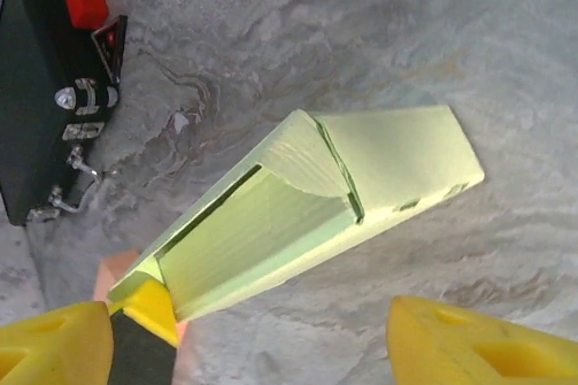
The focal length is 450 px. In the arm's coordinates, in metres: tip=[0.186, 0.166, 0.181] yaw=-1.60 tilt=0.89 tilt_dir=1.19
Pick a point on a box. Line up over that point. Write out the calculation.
Box: pixel (336, 186)
Where the gripper would land: (533, 183)
Error right in the image: about -0.027 m
Error up in the image: about 0.013 m
Image right, in the arm's axes = (cos(yaw), sin(yaw)) = (cos(-1.60), sin(-1.60)) = (-0.029, -1.000)
Image up, in the arm's axes = (-sin(yaw), cos(yaw)) = (1.000, -0.029)
Move = error right * image right + error up * image up = -0.027 * (-0.029, -1.000) + 0.013 * (1.000, -0.029) = (0.014, 0.027) m
Goal = tip + move = (0.186, 0.166) + (0.014, 0.027) = (0.200, 0.193) m
Length of the move = sqrt(0.014^2 + 0.027^2) = 0.030 m
Lined up already (within 0.02 m)? 0.030 >= 0.02, so no
